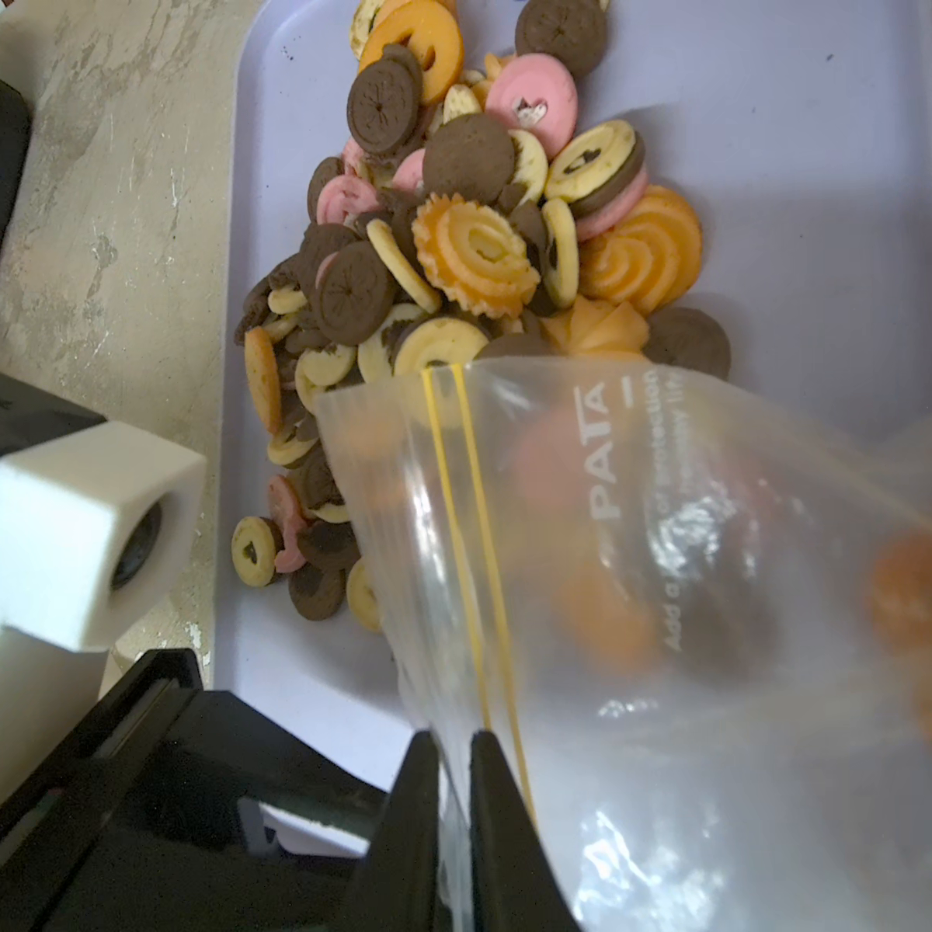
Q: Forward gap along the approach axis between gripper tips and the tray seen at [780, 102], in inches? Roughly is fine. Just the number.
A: 5
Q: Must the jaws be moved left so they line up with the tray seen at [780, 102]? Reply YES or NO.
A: NO
